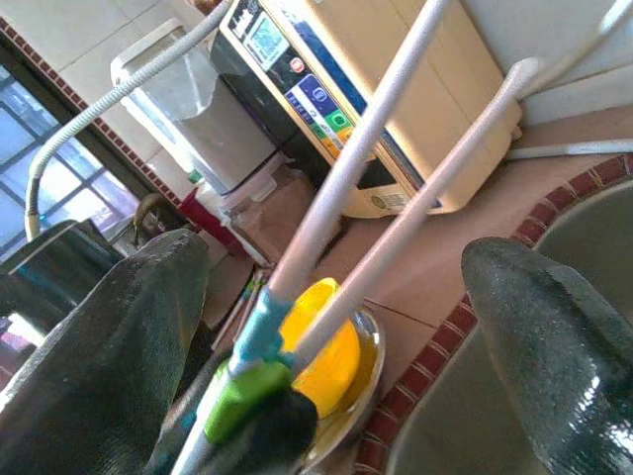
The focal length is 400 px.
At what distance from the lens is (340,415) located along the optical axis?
26.4 centimetres

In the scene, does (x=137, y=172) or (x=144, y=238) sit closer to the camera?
(x=144, y=238)

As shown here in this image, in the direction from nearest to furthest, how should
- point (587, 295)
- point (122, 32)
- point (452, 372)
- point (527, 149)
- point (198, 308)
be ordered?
point (587, 295) → point (198, 308) → point (452, 372) → point (527, 149) → point (122, 32)

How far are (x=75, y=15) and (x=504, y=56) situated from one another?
89.9 centimetres

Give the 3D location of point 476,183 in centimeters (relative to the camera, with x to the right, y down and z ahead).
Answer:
(15.1, -4.3, 36.5)

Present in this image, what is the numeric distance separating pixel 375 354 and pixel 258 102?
0.338 meters

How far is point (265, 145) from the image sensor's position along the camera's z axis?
542 mm

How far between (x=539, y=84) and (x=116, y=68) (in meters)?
0.479

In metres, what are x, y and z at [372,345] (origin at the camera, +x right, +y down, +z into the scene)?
(0.043, 0.088, 0.294)

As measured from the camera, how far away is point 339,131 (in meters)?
0.388

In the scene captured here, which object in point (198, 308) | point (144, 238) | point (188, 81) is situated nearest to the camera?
point (198, 308)

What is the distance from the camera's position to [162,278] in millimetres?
73

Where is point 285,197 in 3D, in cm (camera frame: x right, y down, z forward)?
(-3.9, -4.2, 51.8)

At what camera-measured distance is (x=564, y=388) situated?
6.3 cm

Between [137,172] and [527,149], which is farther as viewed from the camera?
[137,172]

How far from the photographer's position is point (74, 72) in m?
0.859

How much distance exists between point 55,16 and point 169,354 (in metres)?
1.053

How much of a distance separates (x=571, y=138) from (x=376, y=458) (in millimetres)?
330

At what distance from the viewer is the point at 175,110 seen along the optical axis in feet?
1.666

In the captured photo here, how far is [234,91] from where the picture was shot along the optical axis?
52.0 cm

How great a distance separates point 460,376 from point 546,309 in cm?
24.7

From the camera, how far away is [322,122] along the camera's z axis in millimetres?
399

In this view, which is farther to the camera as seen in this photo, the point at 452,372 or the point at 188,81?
the point at 188,81
